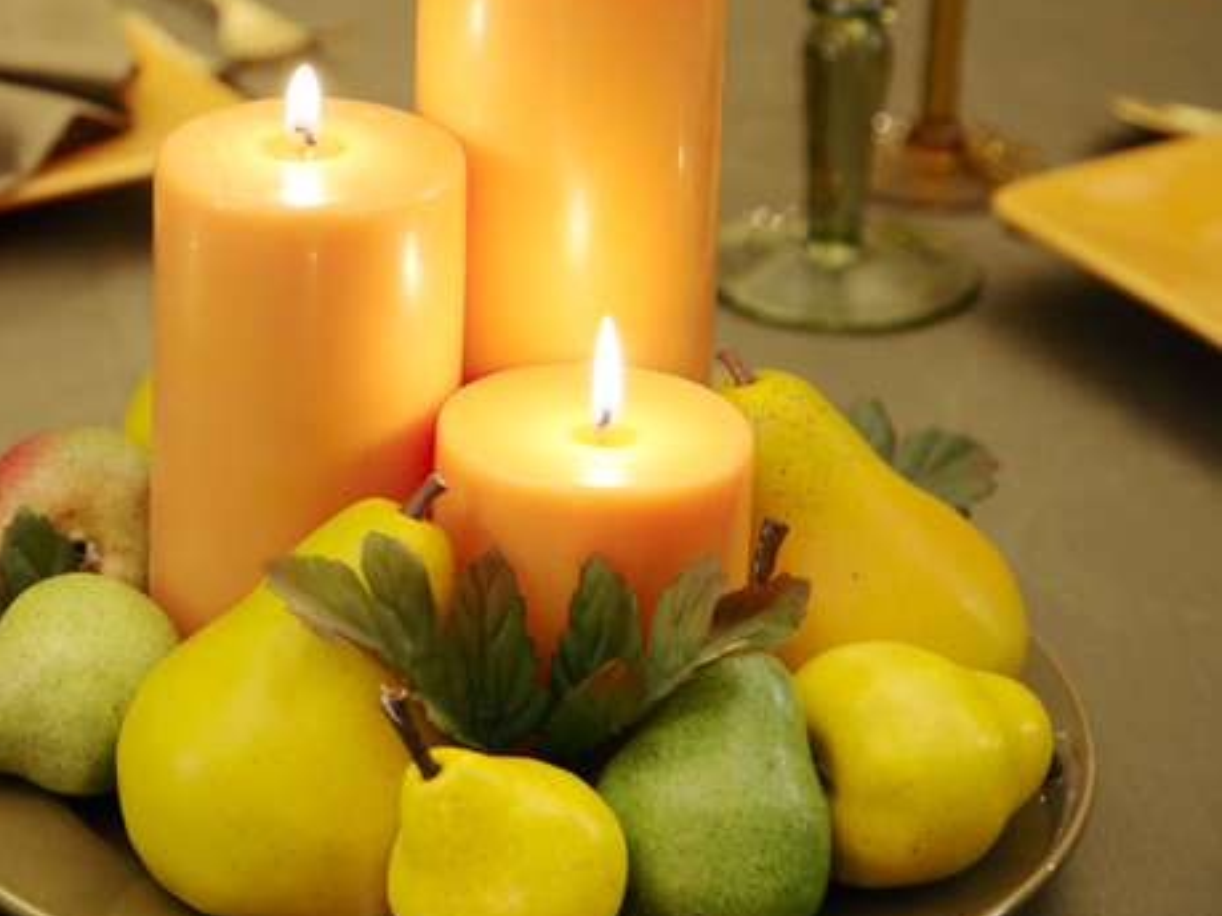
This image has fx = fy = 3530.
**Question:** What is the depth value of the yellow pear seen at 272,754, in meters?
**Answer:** 0.738 m

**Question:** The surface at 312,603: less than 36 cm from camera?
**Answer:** No

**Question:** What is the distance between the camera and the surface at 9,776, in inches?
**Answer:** 31.0 in

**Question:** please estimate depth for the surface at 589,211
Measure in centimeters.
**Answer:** 80.1 cm

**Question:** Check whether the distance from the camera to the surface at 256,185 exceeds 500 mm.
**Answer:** Yes

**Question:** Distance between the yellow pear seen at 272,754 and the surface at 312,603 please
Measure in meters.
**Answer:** 0.033 m

